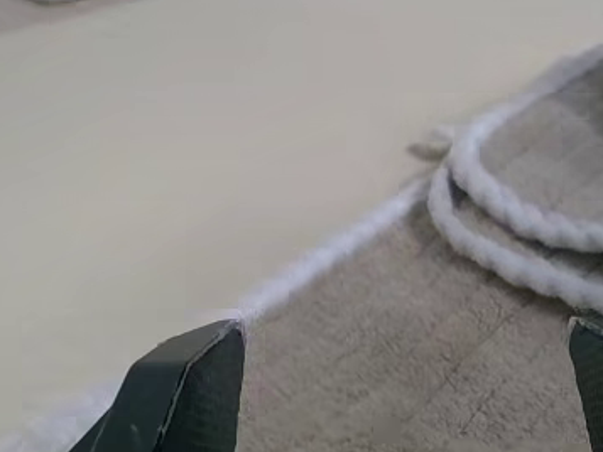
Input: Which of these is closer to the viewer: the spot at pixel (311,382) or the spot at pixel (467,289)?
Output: spot at pixel (311,382)
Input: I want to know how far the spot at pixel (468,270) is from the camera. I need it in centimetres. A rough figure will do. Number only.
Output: 20
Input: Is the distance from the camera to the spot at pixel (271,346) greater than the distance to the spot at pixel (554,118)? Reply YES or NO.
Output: NO.
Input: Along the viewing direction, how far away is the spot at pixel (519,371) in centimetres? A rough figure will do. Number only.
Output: 16
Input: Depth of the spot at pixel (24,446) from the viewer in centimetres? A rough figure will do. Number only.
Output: 15
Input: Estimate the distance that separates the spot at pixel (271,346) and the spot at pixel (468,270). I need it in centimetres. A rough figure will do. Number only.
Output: 6
